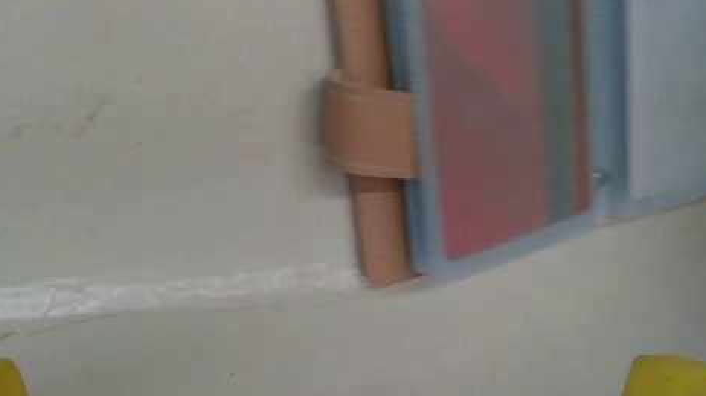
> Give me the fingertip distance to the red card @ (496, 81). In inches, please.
The gap is 3.8 in.
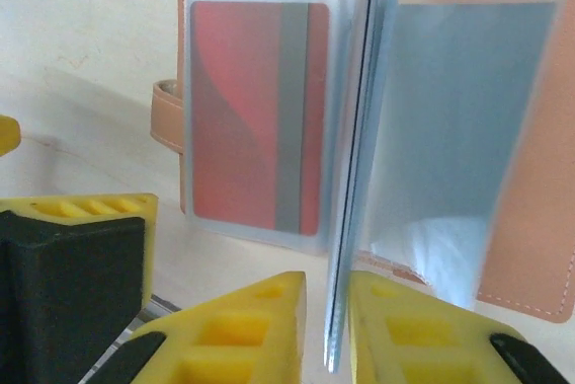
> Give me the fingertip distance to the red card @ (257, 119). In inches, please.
The gap is 3.0 in.
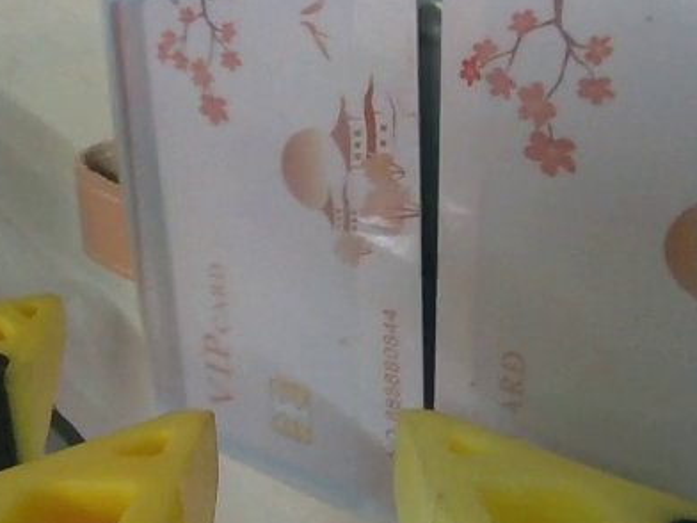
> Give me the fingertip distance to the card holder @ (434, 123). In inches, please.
The gap is 1.9 in.
